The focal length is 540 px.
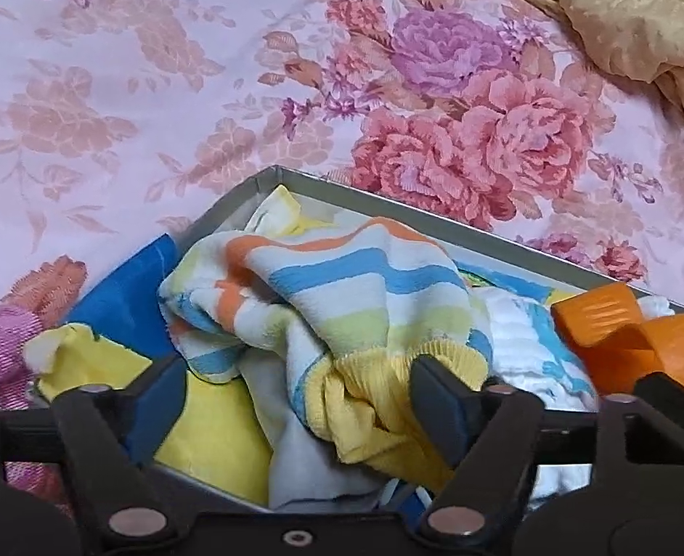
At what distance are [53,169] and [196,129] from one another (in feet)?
0.40

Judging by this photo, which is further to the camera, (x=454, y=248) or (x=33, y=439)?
(x=454, y=248)

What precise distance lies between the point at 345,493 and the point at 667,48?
21.14 inches

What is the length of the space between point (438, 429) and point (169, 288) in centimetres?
12.5

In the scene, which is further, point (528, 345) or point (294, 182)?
point (294, 182)

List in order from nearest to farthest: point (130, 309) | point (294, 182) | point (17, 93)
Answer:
point (130, 309) → point (17, 93) → point (294, 182)

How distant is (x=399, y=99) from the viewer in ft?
1.51

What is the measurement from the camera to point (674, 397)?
13.5 centimetres

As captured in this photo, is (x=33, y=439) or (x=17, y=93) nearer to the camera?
(x=33, y=439)

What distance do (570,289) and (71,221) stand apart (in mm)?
315

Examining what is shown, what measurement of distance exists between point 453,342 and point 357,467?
0.05 m

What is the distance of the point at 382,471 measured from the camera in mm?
163

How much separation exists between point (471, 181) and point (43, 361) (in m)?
0.38

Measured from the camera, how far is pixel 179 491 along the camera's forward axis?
5.35 inches

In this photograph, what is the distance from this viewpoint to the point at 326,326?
168 millimetres

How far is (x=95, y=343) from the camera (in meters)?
0.17

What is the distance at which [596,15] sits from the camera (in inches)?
18.93

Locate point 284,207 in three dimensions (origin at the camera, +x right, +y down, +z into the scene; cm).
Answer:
(-3.7, -4.5, 34.6)

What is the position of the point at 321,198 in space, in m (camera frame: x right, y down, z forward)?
(-0.014, -0.053, 0.362)

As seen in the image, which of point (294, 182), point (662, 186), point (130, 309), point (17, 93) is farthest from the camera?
point (662, 186)

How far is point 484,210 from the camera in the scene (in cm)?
43.0

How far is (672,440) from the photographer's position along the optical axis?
0.08m

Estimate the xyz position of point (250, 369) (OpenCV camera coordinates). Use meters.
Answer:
(-0.034, 0.034, 0.200)
